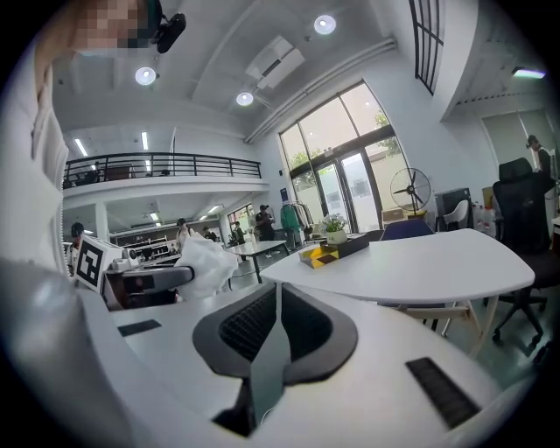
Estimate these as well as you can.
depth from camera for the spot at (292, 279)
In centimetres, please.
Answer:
58 cm
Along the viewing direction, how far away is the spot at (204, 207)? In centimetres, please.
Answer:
551 cm
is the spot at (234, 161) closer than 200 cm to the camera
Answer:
No
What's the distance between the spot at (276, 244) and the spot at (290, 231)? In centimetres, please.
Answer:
202 cm
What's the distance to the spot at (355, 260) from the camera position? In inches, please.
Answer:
24 in
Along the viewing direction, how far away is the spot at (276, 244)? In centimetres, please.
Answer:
181 cm
